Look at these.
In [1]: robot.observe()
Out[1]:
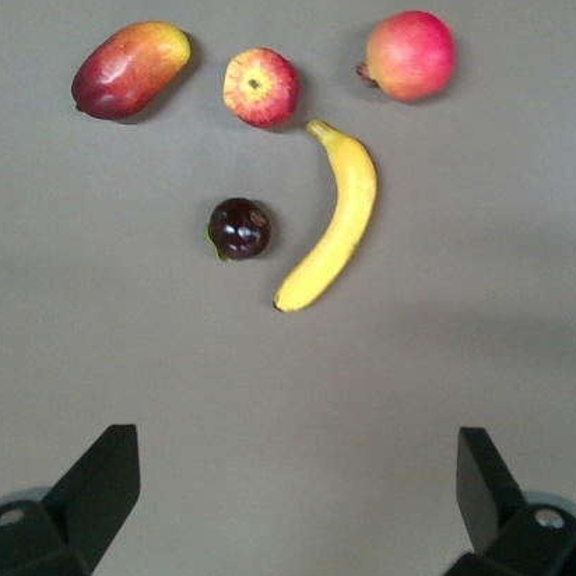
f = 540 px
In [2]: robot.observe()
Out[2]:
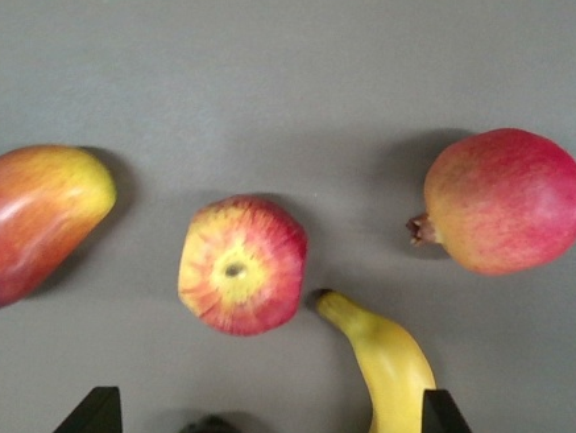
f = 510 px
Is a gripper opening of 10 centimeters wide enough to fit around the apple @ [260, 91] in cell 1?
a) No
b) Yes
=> b)
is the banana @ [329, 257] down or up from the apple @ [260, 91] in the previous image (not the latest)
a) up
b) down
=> b)
